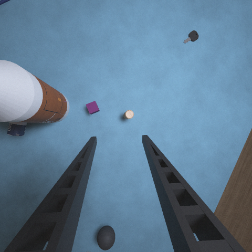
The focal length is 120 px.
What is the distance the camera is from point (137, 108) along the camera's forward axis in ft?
0.913

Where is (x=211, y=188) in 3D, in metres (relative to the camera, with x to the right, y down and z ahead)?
(0.215, 0.157, 0.308)

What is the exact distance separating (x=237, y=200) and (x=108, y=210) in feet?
5.828

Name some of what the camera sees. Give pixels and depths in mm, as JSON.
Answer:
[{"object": "cylinder", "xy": [128, 114], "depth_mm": 242}, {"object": "bottle", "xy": [7, 92], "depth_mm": 114}, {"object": "battery", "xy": [17, 128], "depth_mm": 221}, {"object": "key", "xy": [191, 37], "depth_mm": 292}, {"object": "block", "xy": [92, 107], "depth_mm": 244}, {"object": "ball", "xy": [106, 238], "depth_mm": 238}]

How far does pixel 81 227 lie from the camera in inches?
10.38

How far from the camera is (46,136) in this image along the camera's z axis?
0.251 m

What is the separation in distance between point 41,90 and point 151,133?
0.223 metres

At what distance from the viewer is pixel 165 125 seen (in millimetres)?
289

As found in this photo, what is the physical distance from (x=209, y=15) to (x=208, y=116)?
249 millimetres

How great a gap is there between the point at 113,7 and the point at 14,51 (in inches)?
9.10

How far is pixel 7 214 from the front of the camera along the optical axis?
0.794 feet

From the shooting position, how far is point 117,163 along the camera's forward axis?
0.273 metres

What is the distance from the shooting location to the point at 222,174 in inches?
12.27

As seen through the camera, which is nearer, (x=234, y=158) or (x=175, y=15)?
(x=175, y=15)

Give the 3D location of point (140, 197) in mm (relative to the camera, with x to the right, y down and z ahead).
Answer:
(34, 169, 282)

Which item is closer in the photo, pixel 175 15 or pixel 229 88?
pixel 175 15

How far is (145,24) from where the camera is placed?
0.913 feet
